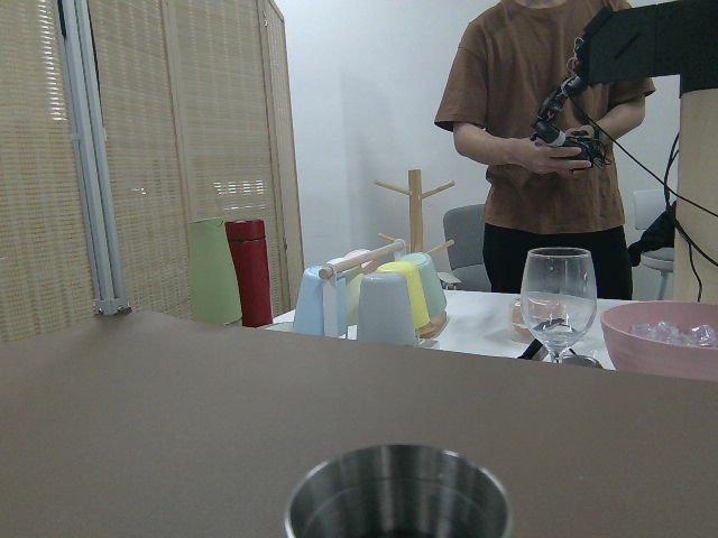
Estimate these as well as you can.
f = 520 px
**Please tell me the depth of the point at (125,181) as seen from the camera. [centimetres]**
132.8 centimetres

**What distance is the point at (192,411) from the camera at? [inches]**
16.7 inches

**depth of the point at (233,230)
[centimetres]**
79.3 centimetres

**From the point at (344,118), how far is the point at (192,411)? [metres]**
2.388 metres

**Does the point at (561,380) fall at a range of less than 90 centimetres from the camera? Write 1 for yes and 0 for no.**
1

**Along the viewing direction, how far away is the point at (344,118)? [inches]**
103.9 inches

